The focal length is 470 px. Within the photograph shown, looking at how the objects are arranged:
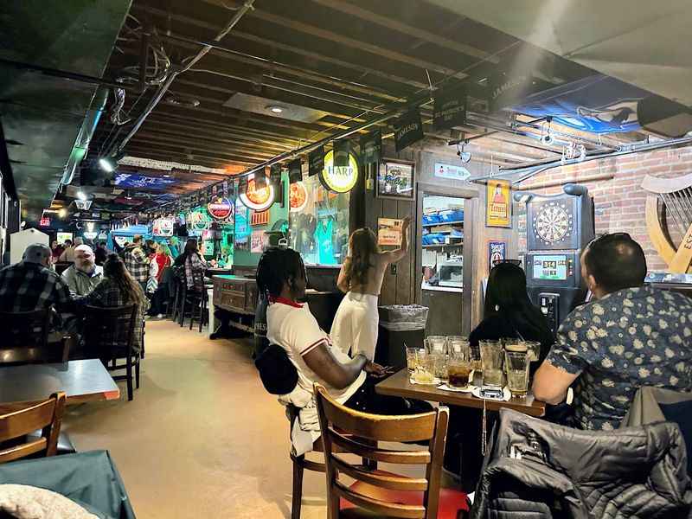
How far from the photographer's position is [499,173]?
6.77 meters

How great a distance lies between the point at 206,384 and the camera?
5.35 metres

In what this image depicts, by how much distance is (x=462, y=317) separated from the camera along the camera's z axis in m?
7.35

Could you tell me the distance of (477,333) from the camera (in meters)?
2.87

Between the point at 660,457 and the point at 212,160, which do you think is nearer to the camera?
the point at 660,457

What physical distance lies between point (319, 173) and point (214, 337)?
372 centimetres

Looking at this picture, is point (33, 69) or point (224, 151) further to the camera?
point (224, 151)

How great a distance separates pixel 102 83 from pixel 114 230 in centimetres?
2387

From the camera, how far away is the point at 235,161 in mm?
8078

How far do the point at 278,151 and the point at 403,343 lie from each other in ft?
12.0

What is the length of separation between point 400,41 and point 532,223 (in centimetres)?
370

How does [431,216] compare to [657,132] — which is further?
[431,216]

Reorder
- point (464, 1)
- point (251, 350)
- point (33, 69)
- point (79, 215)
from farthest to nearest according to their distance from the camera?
point (79, 215)
point (251, 350)
point (33, 69)
point (464, 1)

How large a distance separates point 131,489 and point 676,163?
6551 millimetres

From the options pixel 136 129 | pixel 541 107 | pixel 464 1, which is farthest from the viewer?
pixel 136 129

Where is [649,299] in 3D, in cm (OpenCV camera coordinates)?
(123, 16, 191)

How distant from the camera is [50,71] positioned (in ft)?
10.1

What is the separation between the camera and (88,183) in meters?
7.45

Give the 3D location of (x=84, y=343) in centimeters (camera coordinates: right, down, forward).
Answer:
(-268, 86, 481)

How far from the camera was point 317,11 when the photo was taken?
3266mm

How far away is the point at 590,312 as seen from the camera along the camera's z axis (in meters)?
1.91

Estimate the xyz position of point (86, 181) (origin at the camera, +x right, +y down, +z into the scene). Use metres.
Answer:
(-4.08, -1.23, 7.40)

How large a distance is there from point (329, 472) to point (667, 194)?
5.86 meters
